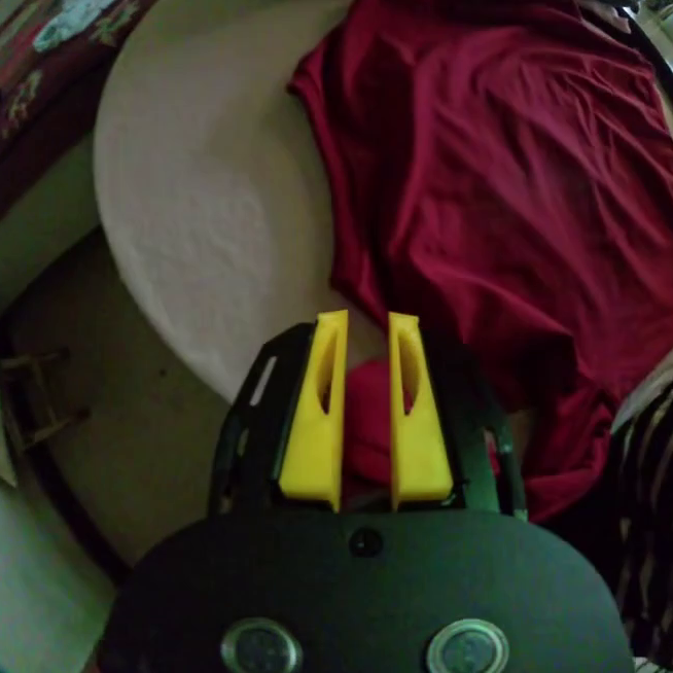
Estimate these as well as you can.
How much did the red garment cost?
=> Can't tell from the photo.
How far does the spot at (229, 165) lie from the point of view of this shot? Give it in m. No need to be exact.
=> 0.19m.
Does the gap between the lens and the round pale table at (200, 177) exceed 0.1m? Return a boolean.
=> True
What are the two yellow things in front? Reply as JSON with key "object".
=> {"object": "gripper fingers"}
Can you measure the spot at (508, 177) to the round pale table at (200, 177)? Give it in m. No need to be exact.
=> 0.24m.
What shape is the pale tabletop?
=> Rounded, like a circle.
